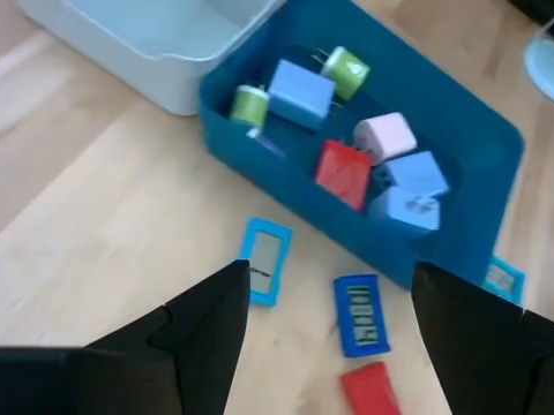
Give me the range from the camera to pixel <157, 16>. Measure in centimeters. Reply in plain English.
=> The camera depth at pixel <157, 16> is 35.1 cm.
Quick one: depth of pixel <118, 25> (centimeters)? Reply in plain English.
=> Pixel <118, 25> lies at roughly 33.6 cm from the camera.
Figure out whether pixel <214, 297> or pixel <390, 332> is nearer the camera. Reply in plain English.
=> Between pixel <390, 332> and pixel <214, 297>, the lens is nearest to pixel <214, 297>.
